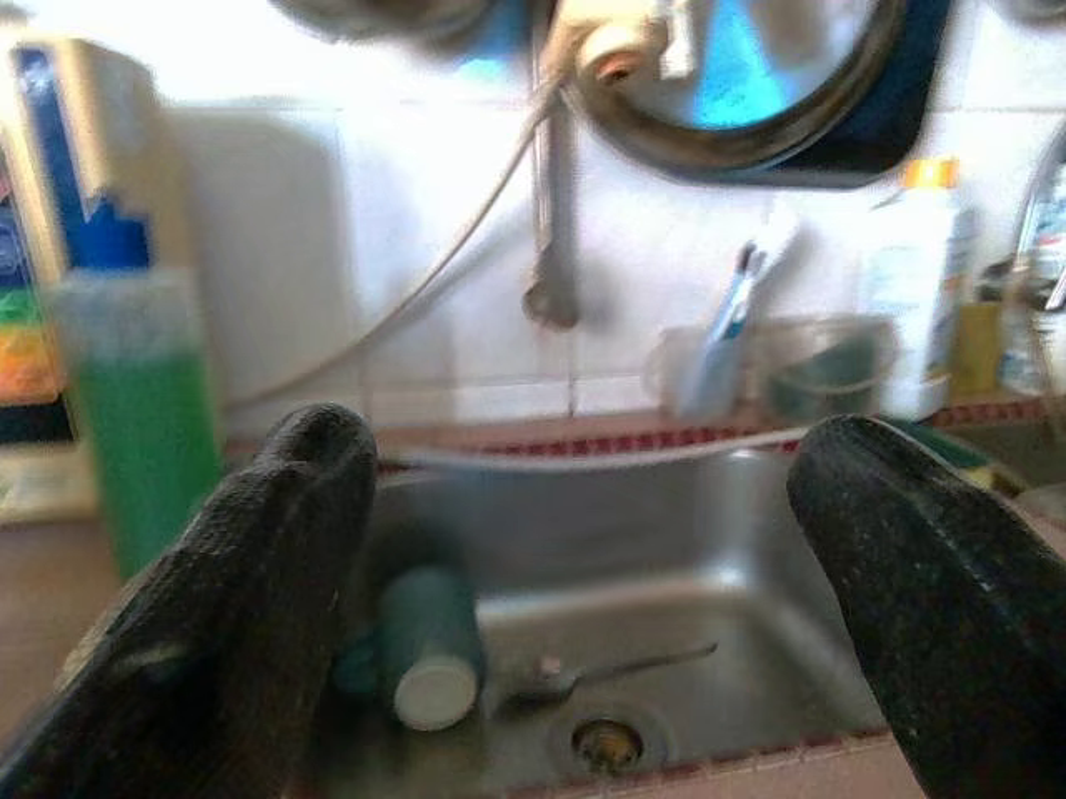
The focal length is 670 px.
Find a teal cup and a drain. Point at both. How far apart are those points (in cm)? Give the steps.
Teal cup: pixel (423, 641), depth ≈ 46.5 cm
Drain: pixel (603, 743), depth ≈ 47.2 cm
Gap in the image plane ≈ 14.6 cm
Depth gap = 47.2 - 46.5 = 0.7 cm
Total distance = sqrt(gap in the image plane^2 + depth gap^2) = sqrt(14.6^2 + 0.7^2) = 14.6 cm
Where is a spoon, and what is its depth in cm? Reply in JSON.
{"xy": [607, 671], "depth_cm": 53.3}
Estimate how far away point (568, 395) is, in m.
0.635
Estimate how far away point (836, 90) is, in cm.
52.4
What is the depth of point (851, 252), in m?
0.647
